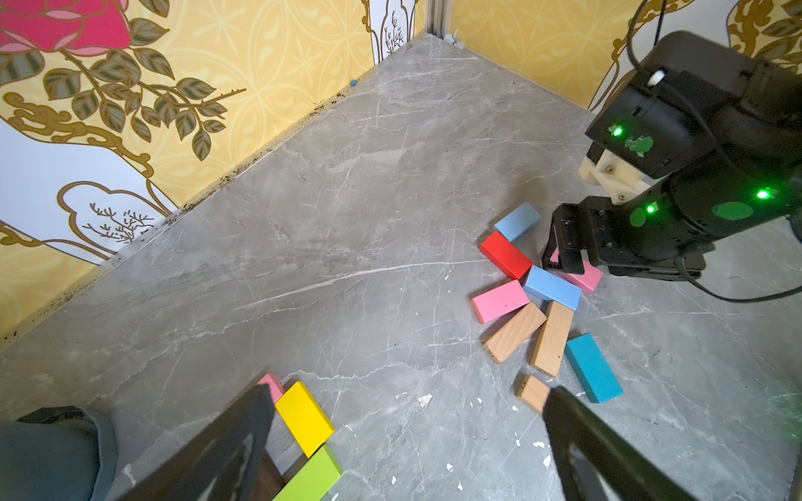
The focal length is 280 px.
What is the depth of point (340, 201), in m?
0.410
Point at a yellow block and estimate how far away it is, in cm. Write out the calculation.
Position in the image: (303, 416)
Endpoints: (285, 392), (322, 444)
Apparent size = sqrt((322 - 285)^2 + (444 - 392)^2) = 64 px
Actual size: about 6.0 cm
Distance = focal length * actual size / apparent size = 280 * 6.0 / 64 = 26.2 cm
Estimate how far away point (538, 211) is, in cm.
39.2
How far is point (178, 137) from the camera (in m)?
0.381
